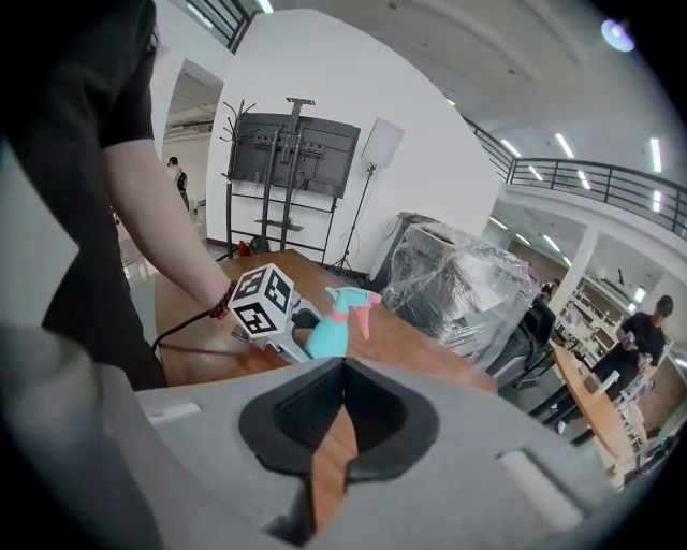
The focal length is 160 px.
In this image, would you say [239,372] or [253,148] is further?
[253,148]

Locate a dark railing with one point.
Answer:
(601, 177)

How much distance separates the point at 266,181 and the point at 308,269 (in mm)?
1112

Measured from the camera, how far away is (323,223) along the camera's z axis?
164.5 centimetres

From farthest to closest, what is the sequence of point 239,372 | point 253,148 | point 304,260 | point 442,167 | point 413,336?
point 442,167, point 253,148, point 304,260, point 413,336, point 239,372

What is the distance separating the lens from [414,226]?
2.462 ft

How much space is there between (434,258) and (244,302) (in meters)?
0.58

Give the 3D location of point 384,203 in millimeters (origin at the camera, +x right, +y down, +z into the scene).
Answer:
(413, -777, 1603)

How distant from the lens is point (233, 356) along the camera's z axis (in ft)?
0.89

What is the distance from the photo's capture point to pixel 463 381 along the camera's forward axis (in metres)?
0.34

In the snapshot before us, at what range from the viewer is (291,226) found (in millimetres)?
1522

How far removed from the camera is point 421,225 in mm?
771

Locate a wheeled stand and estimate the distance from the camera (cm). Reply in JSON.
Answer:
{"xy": [295, 152], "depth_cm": 111.3}

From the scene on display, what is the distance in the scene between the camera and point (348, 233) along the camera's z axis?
1.73 m

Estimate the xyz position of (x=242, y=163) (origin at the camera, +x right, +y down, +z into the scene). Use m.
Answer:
(-0.959, -1.046, 1.164)

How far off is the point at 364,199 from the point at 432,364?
5.163 feet

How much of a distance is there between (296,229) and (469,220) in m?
2.18

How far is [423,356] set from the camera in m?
0.40

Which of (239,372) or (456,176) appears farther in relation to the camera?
(456,176)

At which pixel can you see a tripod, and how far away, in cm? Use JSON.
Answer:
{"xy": [345, 261], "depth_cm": 189.5}
